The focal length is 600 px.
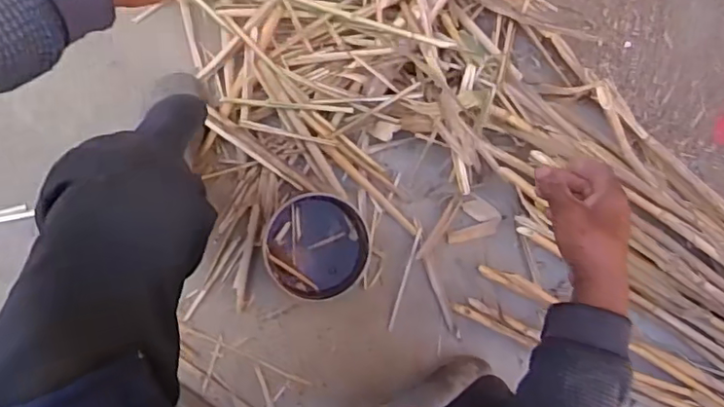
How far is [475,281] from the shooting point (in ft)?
3.40

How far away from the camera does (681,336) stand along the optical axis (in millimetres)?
1070

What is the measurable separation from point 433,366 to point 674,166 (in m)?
0.55

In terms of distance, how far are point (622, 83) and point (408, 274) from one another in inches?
21.63

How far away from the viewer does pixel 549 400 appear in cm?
48.9

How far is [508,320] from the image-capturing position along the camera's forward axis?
1.01m

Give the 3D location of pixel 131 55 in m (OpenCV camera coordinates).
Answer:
(-0.356, -0.228, 0.924)

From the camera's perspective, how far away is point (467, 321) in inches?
40.03

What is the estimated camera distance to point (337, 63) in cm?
93.1

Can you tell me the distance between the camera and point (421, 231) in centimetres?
100.8

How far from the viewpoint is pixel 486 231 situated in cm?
103.7

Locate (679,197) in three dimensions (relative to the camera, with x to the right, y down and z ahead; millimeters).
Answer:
(552, -11, 1037)

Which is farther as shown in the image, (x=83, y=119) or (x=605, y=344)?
(x=83, y=119)

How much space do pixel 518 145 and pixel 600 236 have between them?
0.46m

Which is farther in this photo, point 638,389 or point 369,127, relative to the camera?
point 638,389

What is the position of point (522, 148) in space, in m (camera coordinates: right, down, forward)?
(0.261, -0.089, 0.972)

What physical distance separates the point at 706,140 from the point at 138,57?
104.9cm

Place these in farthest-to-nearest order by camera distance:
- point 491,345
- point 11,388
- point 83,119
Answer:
1. point 491,345
2. point 83,119
3. point 11,388

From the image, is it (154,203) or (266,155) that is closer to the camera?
(154,203)

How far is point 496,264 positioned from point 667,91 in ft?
1.56

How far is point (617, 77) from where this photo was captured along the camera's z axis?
1118 millimetres

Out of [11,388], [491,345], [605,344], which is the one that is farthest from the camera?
[491,345]

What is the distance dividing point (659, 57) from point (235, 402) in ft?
3.19
